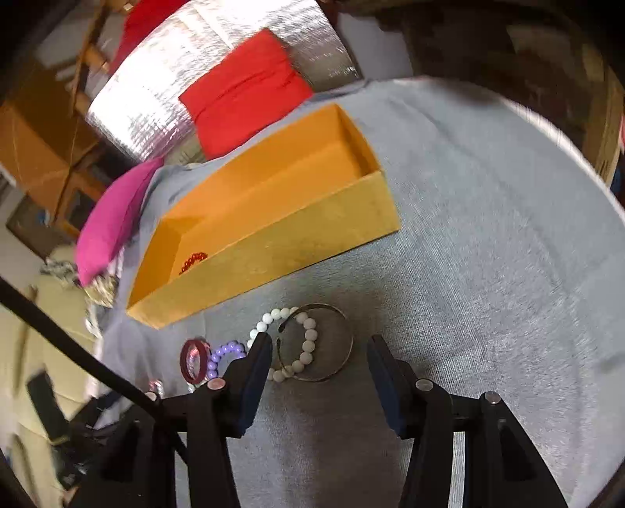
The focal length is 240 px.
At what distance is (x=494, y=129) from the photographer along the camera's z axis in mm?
191

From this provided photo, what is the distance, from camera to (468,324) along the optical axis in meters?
0.134

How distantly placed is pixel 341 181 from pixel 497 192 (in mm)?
167

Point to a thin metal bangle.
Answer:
(343, 343)

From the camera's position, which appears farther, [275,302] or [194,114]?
[194,114]

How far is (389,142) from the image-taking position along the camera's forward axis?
25.2cm

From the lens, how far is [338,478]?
0.121 meters

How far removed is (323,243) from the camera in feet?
0.631

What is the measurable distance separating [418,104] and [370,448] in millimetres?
402

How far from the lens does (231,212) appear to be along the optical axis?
35.2 centimetres

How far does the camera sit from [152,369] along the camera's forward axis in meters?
0.281

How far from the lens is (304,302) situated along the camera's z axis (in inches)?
8.04

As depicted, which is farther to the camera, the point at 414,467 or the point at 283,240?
the point at 283,240

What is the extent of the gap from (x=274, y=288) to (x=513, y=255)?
0.692ft

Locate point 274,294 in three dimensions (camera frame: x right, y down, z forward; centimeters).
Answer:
(-4.0, 1.7, 22.4)

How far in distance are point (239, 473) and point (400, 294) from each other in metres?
0.207

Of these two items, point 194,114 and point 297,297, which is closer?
point 297,297

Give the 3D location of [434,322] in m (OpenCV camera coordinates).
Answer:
(0.079, 0.032, 0.147)
